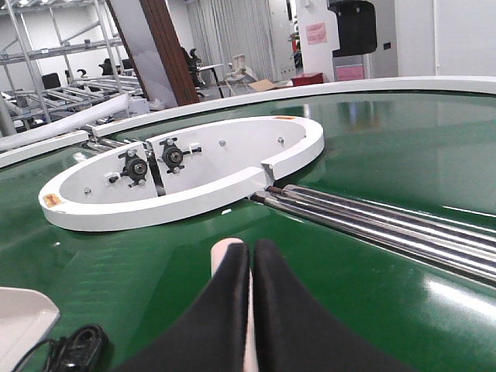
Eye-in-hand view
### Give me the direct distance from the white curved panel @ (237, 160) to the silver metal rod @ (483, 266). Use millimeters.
823 millimeters.

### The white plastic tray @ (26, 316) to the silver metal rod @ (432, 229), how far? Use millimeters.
489 millimeters.

